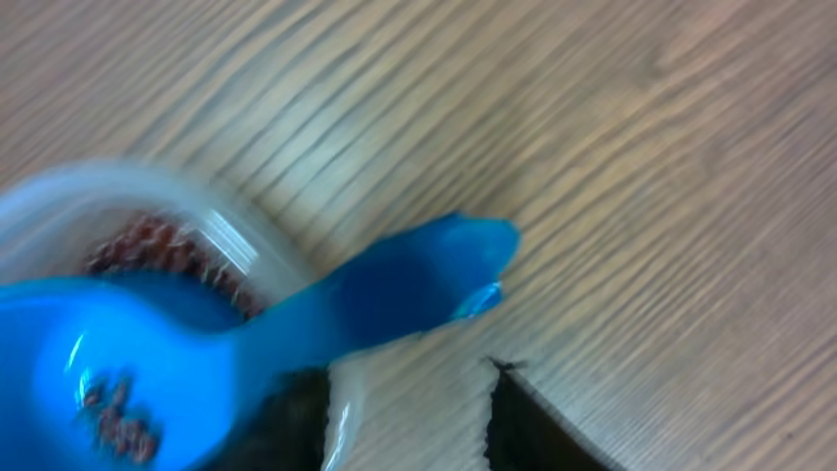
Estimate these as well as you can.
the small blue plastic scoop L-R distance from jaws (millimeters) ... left: 111
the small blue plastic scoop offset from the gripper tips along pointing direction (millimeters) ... 45
